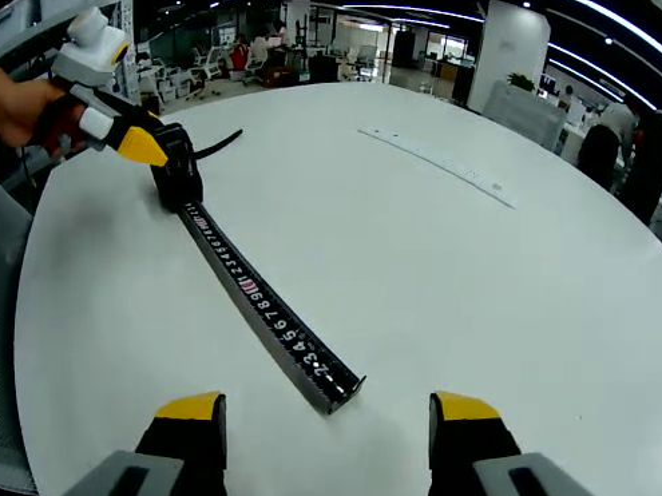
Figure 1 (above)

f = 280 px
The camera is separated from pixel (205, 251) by 22.5 cm.
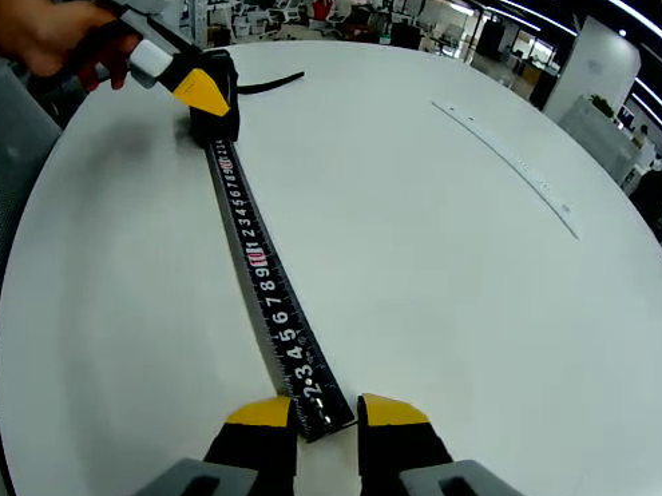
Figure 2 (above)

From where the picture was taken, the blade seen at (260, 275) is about 14.8 cm away.
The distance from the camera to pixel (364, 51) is 58.1 cm.
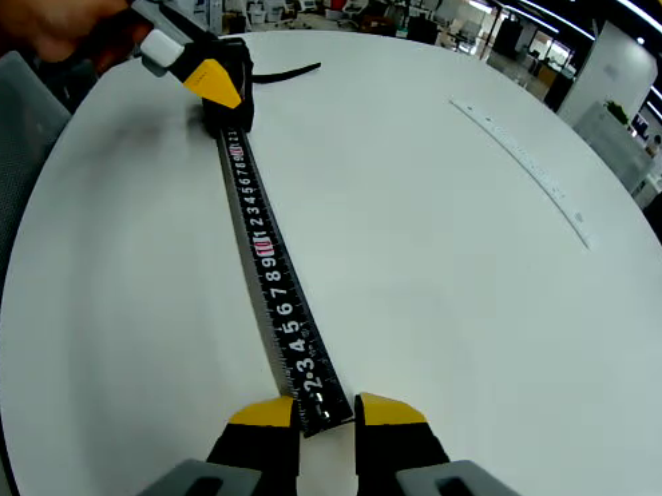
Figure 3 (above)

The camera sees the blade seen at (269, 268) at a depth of 14.7 cm.
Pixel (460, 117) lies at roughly 34.5 cm from the camera.
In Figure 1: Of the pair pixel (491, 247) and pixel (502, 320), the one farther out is pixel (491, 247).
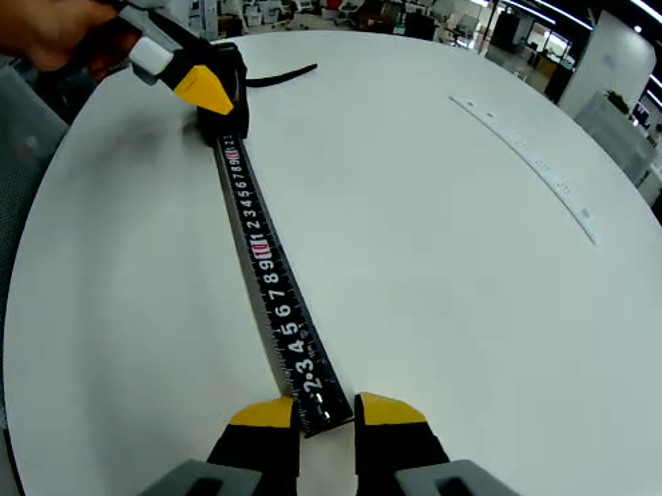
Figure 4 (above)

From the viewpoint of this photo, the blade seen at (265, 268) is 14.6 cm away.
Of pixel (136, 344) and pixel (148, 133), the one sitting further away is pixel (148, 133).
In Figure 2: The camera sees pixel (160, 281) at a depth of 14.8 cm.
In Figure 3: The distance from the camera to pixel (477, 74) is 58.3 cm.
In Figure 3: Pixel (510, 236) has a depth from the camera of 21.3 cm.
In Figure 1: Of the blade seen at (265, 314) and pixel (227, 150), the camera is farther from pixel (227, 150).
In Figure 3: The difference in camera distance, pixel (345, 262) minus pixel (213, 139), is -5.8 cm.
